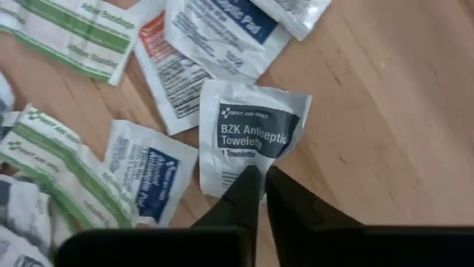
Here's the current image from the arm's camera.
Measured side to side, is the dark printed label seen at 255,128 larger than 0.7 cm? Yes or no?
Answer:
yes
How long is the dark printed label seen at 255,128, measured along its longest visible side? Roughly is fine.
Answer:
3 cm
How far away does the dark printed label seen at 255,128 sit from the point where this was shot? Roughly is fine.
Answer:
10 cm
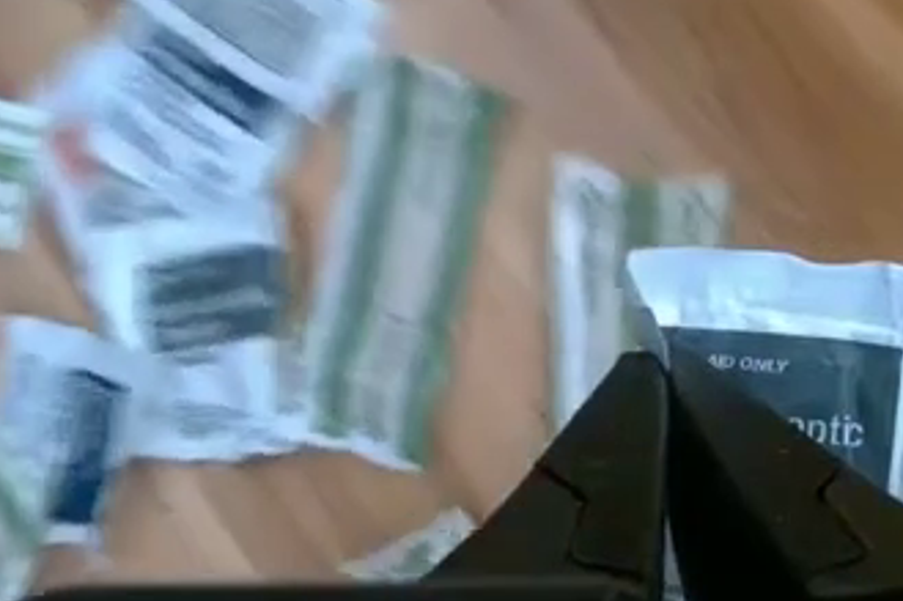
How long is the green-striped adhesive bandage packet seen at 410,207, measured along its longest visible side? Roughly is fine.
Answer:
8 cm
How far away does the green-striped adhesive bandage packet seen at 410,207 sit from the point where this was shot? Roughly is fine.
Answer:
18 cm
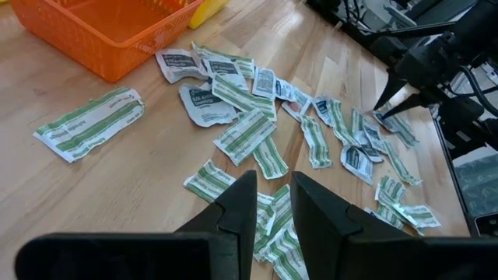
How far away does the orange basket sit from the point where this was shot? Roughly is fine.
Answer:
30 cm
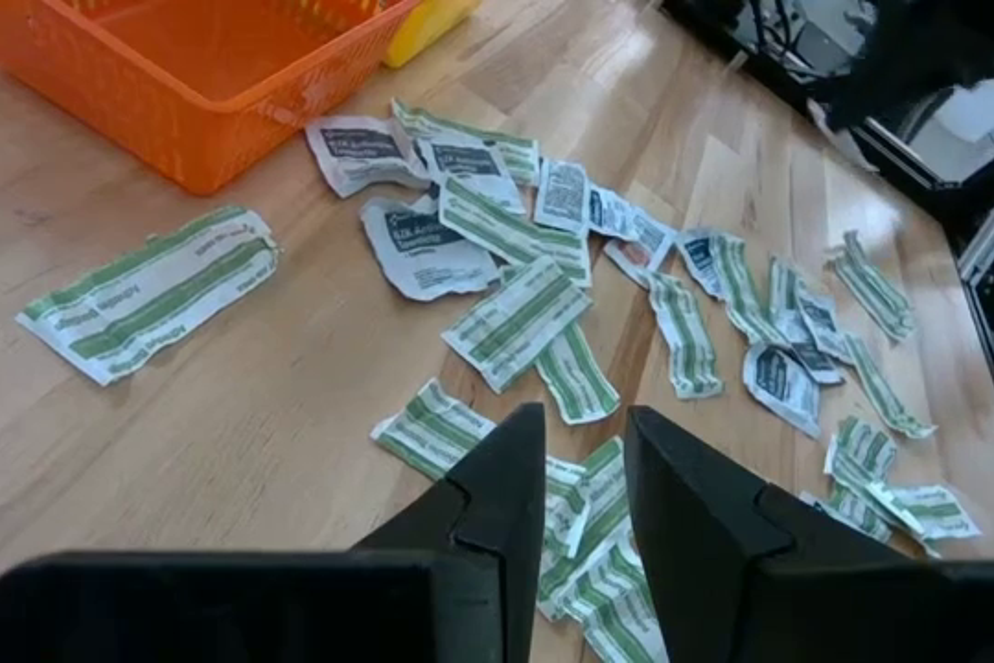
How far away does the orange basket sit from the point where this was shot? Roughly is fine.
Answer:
19 cm
